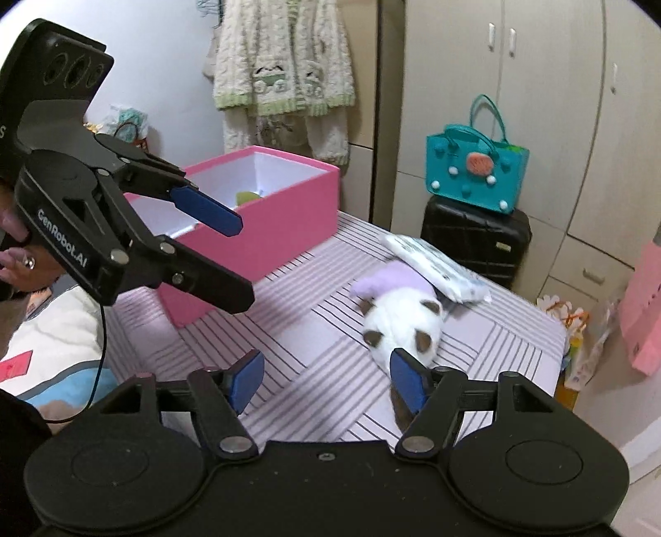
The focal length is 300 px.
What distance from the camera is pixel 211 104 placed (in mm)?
1399

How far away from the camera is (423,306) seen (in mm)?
265

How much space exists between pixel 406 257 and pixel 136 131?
1.424 meters

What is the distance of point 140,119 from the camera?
1.092m

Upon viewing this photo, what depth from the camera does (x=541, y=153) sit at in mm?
767

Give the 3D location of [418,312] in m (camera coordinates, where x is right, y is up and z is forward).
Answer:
(0.082, -0.022, 0.261)

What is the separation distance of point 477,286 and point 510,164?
63.5 centimetres

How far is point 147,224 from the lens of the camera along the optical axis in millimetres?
429

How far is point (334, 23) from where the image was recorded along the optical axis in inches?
35.14

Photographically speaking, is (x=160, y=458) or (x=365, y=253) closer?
(x=160, y=458)

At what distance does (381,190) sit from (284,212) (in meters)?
1.142

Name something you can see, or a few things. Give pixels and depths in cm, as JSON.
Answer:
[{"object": "open pink box", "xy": [284, 215], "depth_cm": 37.8}]

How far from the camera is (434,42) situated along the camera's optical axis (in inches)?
30.19

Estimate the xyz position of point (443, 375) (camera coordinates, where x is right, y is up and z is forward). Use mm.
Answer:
(40, -30, 96)

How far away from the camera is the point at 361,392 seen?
0.908 ft

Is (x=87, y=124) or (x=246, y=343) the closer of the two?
(x=246, y=343)

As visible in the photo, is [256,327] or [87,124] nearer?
[256,327]

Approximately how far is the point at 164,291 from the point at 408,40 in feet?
3.749
